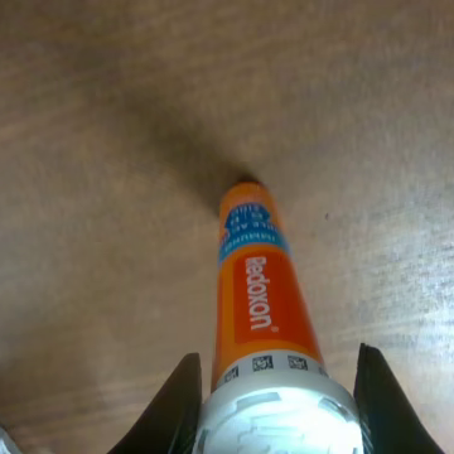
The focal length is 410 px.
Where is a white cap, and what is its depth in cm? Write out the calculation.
Pixel: (280, 411)
Endpoints: (202, 411), (356, 411)
Span in the image = 356 - 202 = 154 px
Real span ≈ 2.7 cm
Depth = focal length × real span / span in the image = 410 × 2.7 / 154 = 7.2 cm
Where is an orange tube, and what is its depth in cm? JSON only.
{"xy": [266, 338], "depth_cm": 8.8}
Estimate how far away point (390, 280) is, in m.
0.220
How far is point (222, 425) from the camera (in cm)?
6.3
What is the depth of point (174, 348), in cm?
23.3
